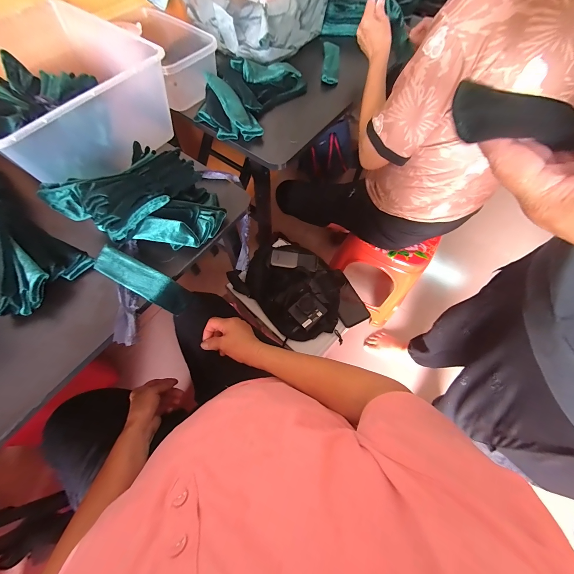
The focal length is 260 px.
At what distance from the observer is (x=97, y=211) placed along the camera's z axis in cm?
35.2

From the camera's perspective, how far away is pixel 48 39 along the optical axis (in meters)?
0.500

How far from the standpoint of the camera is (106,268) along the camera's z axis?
1.322 feet

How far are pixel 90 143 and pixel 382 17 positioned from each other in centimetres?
66.2

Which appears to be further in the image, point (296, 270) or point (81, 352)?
point (296, 270)

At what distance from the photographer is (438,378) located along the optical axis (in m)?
1.019

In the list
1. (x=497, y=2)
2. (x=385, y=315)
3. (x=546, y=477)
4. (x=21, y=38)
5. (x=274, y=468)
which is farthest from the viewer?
(x=385, y=315)

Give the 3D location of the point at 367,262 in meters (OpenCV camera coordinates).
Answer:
(0.273, -0.084, 0.875)

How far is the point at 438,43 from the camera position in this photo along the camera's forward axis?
38.4 cm

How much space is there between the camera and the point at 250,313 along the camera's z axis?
696mm

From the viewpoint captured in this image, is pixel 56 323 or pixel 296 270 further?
pixel 296 270

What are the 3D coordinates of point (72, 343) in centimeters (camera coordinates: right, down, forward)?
(-30.2, 7.9, 36.2)

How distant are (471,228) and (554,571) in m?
1.316

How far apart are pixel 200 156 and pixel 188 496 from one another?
0.805 m

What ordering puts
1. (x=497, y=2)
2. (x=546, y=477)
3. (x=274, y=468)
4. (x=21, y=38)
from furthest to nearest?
(x=21, y=38) → (x=546, y=477) → (x=497, y=2) → (x=274, y=468)

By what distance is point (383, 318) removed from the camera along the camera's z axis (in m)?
1.118

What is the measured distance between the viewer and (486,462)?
0.175 m

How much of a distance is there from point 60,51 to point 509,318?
3.153 ft

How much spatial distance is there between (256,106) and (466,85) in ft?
1.609

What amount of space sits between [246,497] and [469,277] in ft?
4.247

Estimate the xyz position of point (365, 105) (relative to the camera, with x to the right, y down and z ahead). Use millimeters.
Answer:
(176, -408, 579)

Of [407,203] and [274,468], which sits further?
[407,203]

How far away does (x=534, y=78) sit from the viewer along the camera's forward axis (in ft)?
1.217
